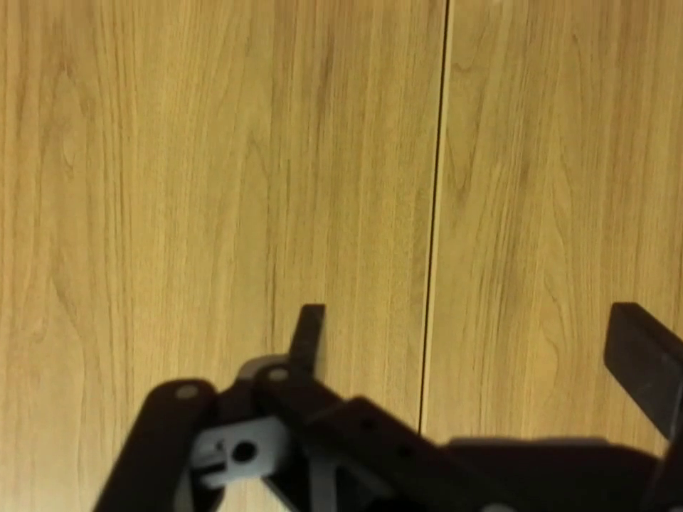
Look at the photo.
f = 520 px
1. Give the 3D distance separating the surface at (668, 295) and the surface at (45, 259). [mm] Format: JSON
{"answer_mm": 466}
2. How far back from the lens is the surface at (355, 371) (mm)? Format: JSON
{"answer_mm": 387}
3. Q: distance between the surface at (535, 273) and the surface at (269, 102) (mm)? Format: JSON
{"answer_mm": 235}
4. how far the surface at (355, 371) from the surface at (206, 275)
[mm] Format: JSON
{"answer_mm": 128}
5. How far is the surface at (535, 273) from me, looking through this camera (mm)? Format: JSON
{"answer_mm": 399}
6. Given the surface at (269, 102) and the surface at (668, 295), return the one closer to the camera. Format: JSON
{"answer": "surface at (269, 102)"}
